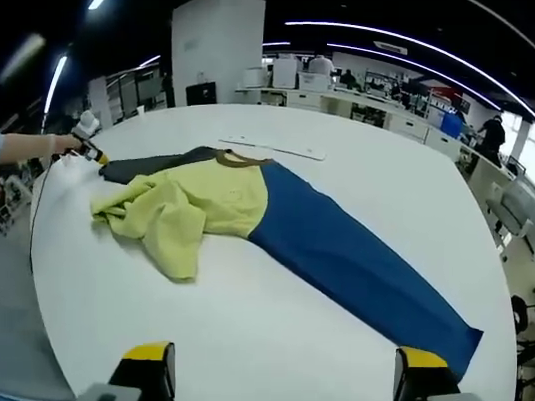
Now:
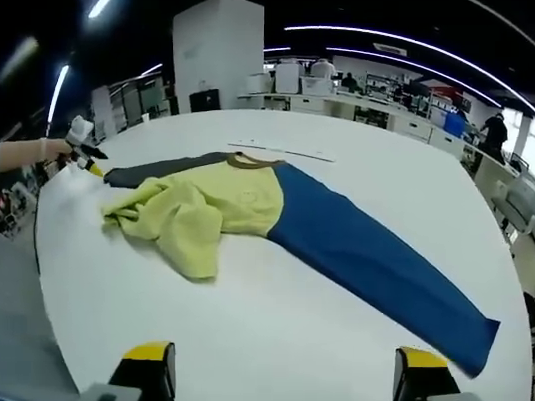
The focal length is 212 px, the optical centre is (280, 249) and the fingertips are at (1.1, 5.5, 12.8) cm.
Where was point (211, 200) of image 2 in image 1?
[194, 200]
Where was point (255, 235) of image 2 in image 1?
[236, 236]
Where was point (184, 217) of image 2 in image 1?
[168, 217]
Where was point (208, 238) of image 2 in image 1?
[190, 238]
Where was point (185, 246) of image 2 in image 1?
[167, 246]
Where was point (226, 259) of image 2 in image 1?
[206, 260]
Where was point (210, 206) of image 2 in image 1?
[193, 206]
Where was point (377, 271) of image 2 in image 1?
[357, 275]
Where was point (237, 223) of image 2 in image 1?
[220, 224]
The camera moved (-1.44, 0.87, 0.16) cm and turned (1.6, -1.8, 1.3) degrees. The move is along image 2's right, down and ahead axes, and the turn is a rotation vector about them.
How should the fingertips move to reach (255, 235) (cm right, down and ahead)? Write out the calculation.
In image 1: (236, 236)
Lens distortion: small
Corrected for the turn = (236, 236) rotated by (-1.6, 1.8, -1.3) degrees = (243, 243)
Disparity in x = 243 - 255 = -12 px
Pixels from centre = 243 - 280 = -37 px
Depth = (focal length * move right - pixels from centre * move ahead) / disparity = (212 * (-1.44) - (-37) * 0.16) / (-12) = (-305.28 - (-5.92)) / (-12) = -299.36 / (-12) = 24.9 cm
Right of the camera = (x - centre x) * depth / focal length = (255 - 280) * 24.9 / 212 = -2.9 cm
Down from the camera = (y - centre y) * depth / focal length = (235 - 249) * 24.9 / 212 = -1.6 cm
Offset = (right, down, depth) - fingertips = (-2.9, -1.6, 24.9) - (1.1, 5.5, 12.8) = (-4.0, -7.1, 12.1) cm
Would the fingertips close on that exact spot? no
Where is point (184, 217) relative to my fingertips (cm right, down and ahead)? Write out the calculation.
In image 1: (168, 217)
Lens distortion: too large to triangulate
Estimated depth: about 21.4 cm
Right of the camera: about -10.6 cm
Down from the camera: about -3.5 cm
Offset = (right, down, depth) - fingertips = (-10.6, -3.5, 21.4) - (1.1, 5.5, 12.8) = (-11.7, -9.0, 8.6) cm
Would the fingertips close on that exact spot? no
